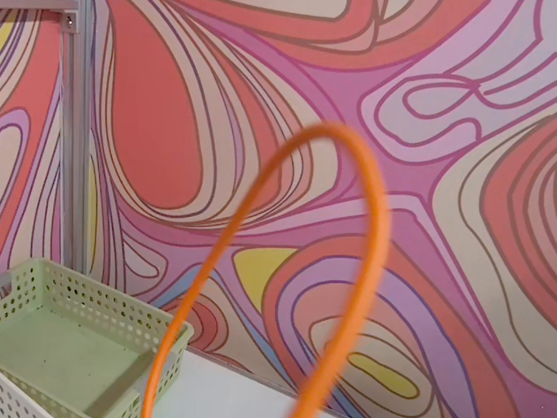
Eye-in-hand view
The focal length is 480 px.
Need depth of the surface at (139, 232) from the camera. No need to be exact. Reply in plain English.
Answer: The depth is 76 centimeters.
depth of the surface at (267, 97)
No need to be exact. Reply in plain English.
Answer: Around 64 centimeters.
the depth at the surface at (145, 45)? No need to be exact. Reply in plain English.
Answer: About 67 centimeters.
